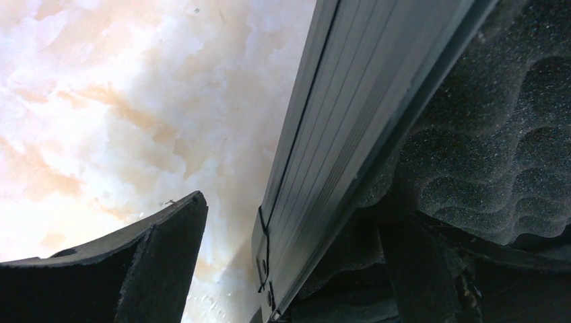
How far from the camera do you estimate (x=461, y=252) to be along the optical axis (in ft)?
0.245

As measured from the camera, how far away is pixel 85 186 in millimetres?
157

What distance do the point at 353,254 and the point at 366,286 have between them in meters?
0.026

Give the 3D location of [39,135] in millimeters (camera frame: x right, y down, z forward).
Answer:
(-131, -14, 150)

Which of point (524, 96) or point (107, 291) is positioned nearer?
point (107, 291)

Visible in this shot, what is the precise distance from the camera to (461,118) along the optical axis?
0.321ft

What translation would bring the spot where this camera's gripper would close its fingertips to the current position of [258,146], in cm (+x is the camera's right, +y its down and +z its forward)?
(-2.0, -2.9, 4.0)

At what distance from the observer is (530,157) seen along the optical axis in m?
0.117

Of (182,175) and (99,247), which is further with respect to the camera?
(182,175)

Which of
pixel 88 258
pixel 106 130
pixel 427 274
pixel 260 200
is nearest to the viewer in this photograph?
pixel 88 258

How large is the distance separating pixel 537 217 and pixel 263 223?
14.4 cm

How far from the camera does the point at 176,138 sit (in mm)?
172

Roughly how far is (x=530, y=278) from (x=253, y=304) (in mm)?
167

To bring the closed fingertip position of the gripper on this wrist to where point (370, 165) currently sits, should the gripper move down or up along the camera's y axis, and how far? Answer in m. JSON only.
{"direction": "up", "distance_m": 0.018}

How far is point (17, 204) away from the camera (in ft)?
0.484

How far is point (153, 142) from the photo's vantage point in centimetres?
16.8

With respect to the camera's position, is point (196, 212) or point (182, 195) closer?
point (196, 212)

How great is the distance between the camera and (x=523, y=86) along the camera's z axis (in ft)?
0.300

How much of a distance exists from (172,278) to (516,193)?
0.153 m

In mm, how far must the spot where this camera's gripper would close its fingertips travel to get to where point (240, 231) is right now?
54

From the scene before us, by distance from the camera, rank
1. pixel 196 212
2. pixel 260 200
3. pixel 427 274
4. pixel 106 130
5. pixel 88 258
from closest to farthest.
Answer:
1. pixel 88 258
2. pixel 427 274
3. pixel 196 212
4. pixel 106 130
5. pixel 260 200

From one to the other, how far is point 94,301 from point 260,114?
0.464 ft

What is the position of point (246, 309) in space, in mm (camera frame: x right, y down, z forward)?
(-28, 95, 186)

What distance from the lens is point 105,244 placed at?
8.1 cm

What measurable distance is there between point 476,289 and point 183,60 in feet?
0.579

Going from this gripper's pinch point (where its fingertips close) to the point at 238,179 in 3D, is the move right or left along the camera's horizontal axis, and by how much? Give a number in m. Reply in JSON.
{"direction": "left", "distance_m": 0.033}

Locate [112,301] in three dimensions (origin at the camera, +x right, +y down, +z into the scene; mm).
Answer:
(-44, 35, 71)
